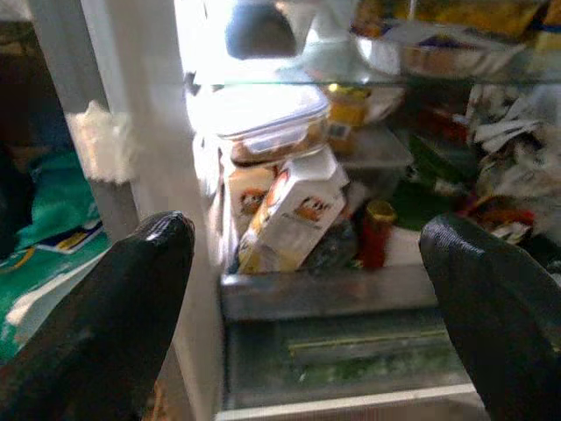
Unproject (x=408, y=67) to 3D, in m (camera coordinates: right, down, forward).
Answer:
(0.116, -0.122, 0.320)

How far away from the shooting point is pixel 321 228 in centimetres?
42.8

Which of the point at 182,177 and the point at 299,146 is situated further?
the point at 299,146

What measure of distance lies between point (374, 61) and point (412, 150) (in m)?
0.181

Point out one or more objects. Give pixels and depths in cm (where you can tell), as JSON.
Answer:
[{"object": "white carton", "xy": [293, 215], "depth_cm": 41.6}, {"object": "clear lidded container", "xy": [263, 131]}, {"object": "small red jar", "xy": [377, 230], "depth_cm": 45.5}, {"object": "clear bottom drawer", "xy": [351, 351]}]

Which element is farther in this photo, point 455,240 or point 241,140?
point 241,140

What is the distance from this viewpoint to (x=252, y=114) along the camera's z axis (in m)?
0.385

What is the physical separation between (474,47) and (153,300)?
34.4 centimetres

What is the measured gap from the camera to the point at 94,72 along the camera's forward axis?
17.3cm

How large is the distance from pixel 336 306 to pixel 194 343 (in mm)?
250

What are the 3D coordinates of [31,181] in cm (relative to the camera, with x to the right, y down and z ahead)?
(-36.9, -3.3, 52.8)

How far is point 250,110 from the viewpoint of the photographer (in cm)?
38.6

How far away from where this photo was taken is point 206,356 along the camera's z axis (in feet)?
1.275

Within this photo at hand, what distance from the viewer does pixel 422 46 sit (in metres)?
0.306

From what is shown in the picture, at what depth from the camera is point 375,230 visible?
45.5 centimetres

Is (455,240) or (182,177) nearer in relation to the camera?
(455,240)

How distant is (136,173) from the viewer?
0.677ft

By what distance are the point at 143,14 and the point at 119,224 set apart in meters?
0.125
